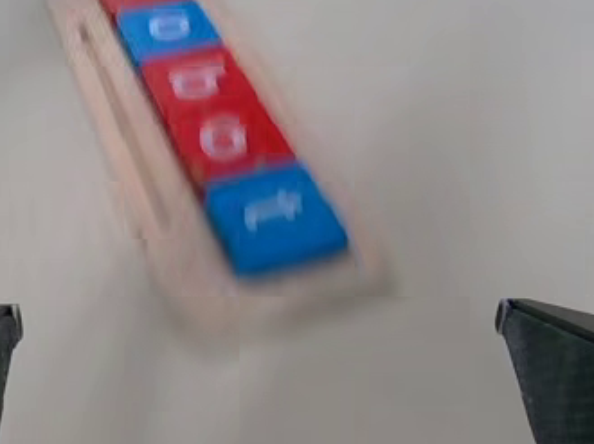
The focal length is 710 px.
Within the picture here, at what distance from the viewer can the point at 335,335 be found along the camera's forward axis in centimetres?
18.0

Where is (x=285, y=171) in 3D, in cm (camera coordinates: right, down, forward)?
(-0.4, -1.4, 20.5)

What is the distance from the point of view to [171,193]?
0.206 meters

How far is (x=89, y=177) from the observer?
210 millimetres

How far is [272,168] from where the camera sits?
20.5cm

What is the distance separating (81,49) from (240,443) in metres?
0.153

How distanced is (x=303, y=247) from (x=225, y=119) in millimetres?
53

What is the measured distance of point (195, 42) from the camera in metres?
0.243

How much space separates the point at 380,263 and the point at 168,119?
0.078 metres

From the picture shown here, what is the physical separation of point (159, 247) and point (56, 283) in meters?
0.029

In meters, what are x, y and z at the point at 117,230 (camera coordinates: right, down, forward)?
(-0.051, 0.003, 0.198)

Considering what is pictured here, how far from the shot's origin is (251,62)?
0.798 feet

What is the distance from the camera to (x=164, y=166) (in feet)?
0.698

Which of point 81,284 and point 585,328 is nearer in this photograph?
point 585,328

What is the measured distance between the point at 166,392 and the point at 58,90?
117 mm

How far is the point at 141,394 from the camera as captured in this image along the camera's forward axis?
6.61 inches

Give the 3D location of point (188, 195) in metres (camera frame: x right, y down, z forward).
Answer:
(-0.032, -0.008, 0.206)

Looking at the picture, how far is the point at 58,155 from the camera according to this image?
0.215 metres

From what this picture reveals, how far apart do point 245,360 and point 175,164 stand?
0.225 ft

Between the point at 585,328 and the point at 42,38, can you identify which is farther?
the point at 42,38
